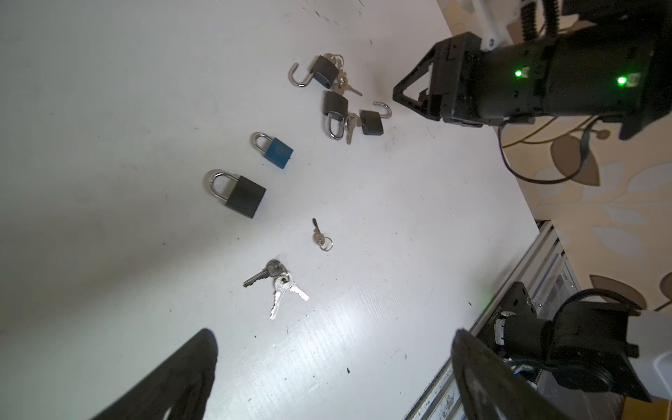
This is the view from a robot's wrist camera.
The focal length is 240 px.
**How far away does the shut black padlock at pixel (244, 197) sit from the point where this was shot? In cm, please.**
22.9 cm

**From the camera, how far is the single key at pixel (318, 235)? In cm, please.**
26.9 cm

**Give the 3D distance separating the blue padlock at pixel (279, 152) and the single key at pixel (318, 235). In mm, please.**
96 mm

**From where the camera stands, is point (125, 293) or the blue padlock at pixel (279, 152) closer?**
point (125, 293)

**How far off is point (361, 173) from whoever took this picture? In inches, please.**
12.3 in

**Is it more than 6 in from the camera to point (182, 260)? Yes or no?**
yes

